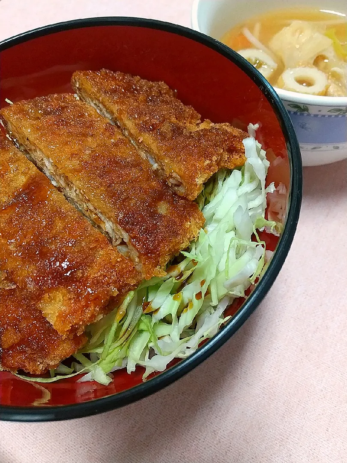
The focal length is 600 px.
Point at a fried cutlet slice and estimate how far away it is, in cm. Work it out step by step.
Location: (163, 127)
Edges: (77, 70), (232, 168)
Size in the image = √((232 − 77)² + (168 − 70)²) = 183 px
Actual size ≈ 6.8 cm
Distance from the camera = focal length × actual size / size in the image = 600 × 6.8 / 183 = 22.3 cm
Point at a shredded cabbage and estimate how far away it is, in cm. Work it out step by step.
Location: (186, 282)
Edges: (103, 383), (268, 163)
Size in the image = √((268 − 103)² + (383 − 163)²) = 275 px
Actual size ≈ 9.5 cm
Distance from the camera = focal length × actual size / size in the image = 600 × 9.5 / 275 = 20.7 cm
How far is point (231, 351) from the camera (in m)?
0.22
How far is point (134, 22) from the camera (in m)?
0.23
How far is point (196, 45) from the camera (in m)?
0.22
